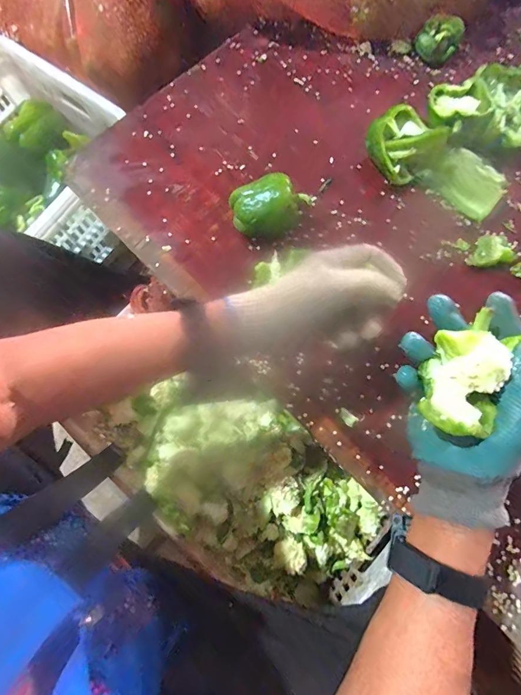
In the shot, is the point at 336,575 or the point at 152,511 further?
the point at 336,575

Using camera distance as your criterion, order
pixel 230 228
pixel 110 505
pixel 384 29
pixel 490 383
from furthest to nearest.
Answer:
pixel 384 29 > pixel 230 228 > pixel 110 505 > pixel 490 383

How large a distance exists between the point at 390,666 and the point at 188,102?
0.672 meters

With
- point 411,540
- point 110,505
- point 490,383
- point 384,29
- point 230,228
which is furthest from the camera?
point 384,29

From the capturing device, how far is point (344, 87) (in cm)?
54.3

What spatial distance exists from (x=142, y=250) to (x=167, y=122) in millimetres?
201

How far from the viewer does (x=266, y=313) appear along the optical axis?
0.305 m

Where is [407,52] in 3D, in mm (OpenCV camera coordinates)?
(220, -439, 554)

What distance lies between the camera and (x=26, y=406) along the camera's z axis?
27.4 cm

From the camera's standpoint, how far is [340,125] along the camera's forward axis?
0.528 m

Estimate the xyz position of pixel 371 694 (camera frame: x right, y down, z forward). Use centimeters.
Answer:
(7.7, 24.0, 25.0)

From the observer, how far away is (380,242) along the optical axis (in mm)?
484

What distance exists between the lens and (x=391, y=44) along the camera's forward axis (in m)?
0.557

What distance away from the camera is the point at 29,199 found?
27.57 inches

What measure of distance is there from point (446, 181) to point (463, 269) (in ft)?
0.402

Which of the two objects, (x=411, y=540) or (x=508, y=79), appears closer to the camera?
(x=411, y=540)

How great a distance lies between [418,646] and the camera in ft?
0.823

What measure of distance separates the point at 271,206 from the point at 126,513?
1.337 feet

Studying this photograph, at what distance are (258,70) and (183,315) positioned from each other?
46.8cm

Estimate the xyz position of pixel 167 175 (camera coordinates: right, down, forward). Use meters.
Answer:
(-0.131, -0.239, 0.508)

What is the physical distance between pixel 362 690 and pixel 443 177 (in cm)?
55.2

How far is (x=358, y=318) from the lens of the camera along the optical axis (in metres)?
0.307

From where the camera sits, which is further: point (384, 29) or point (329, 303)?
point (384, 29)
